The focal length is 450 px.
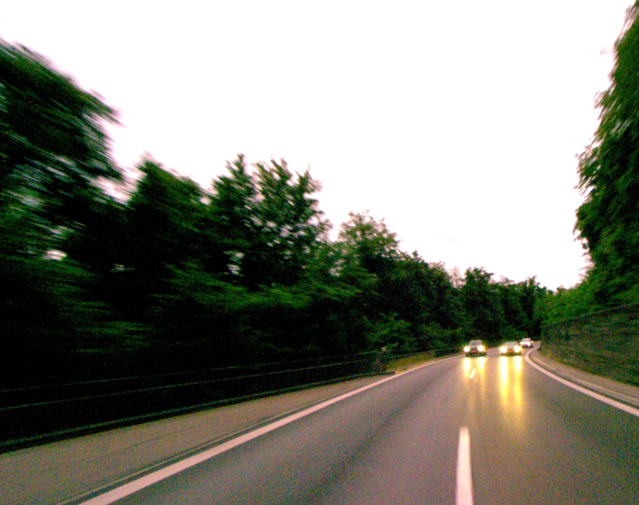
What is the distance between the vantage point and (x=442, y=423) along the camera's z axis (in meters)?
8.66

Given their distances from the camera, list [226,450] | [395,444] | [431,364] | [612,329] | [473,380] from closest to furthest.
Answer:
[395,444] → [226,450] → [612,329] → [473,380] → [431,364]

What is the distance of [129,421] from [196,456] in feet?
24.0

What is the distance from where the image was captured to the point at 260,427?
9.50 meters

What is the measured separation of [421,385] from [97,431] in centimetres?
1017

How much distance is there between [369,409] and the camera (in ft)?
36.6

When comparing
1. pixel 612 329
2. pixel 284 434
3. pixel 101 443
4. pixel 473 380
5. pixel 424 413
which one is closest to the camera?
pixel 284 434

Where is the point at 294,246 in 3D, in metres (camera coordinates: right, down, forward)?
(-1.80, -0.38, 42.03)

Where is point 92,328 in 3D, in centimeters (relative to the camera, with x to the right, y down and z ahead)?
(-809, 299, 1907)

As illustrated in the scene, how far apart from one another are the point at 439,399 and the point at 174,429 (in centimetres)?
686

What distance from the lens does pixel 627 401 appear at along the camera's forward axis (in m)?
9.62

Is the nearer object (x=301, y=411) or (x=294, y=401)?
(x=301, y=411)

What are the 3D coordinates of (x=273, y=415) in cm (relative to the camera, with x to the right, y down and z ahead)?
(-115, 403, 1131)

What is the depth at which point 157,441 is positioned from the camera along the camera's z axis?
9.83 meters

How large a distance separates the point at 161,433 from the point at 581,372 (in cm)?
1655

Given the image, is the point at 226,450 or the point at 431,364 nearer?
the point at 226,450

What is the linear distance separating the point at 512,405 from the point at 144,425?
9.95 m

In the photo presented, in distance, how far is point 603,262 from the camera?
115 ft

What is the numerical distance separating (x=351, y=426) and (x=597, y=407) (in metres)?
5.96

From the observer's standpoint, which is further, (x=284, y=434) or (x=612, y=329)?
(x=612, y=329)

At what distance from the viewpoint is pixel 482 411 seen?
32.0 feet

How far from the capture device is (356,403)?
1219 cm

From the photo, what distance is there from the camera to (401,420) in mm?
9137
